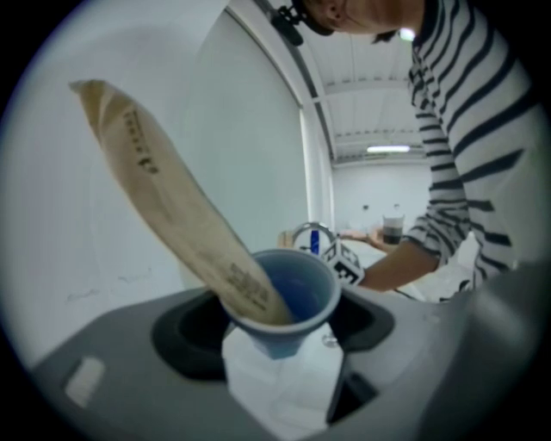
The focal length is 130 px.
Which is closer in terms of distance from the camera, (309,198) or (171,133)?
(171,133)

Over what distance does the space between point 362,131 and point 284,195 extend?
3025 mm

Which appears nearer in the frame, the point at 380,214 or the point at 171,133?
the point at 171,133

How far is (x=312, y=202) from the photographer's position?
154.2 cm

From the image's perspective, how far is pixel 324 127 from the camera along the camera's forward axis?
2.336m

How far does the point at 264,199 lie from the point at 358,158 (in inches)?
168.68

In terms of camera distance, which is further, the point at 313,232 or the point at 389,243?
the point at 389,243

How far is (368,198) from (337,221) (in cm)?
126.6

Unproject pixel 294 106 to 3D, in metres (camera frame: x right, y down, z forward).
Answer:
(0.199, -1.347, 1.246)

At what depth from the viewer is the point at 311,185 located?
5.009 feet

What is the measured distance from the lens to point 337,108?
1747 mm

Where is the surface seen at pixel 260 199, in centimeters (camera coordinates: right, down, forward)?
(-8.3, -9.9, 63.1)

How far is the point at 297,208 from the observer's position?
1155 mm

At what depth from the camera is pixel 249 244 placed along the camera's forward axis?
0.540 metres

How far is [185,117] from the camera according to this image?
27.0 centimetres

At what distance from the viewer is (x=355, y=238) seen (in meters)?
1.969

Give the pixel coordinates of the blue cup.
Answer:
(293,296)

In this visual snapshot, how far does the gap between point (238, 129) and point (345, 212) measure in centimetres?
424.4

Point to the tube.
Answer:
[164, 207]
